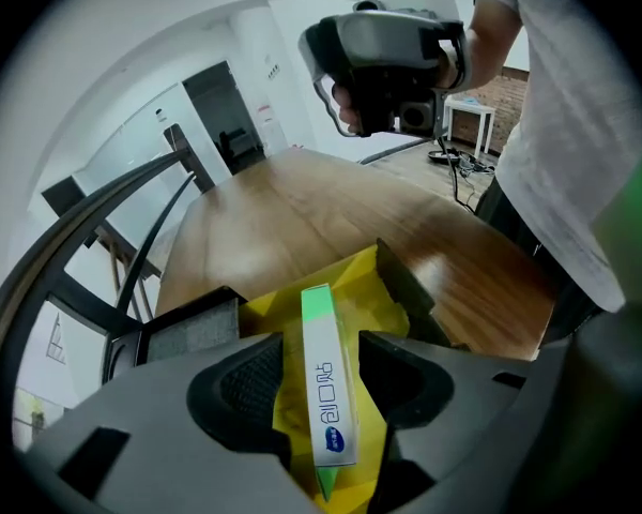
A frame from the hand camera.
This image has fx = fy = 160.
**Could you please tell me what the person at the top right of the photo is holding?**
The person is holding a grey and black handheld device with a handle.

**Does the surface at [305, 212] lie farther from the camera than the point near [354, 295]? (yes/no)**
yes

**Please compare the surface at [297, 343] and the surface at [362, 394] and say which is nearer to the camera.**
surface at [362, 394]

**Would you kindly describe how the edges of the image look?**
The image has a wide, fisheye-like distortion, and its corners are dark.

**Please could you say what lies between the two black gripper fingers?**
A slim white and green box with writing on it lies between the gripper fingers.

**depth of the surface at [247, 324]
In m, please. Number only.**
0.171

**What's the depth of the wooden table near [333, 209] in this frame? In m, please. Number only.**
0.278

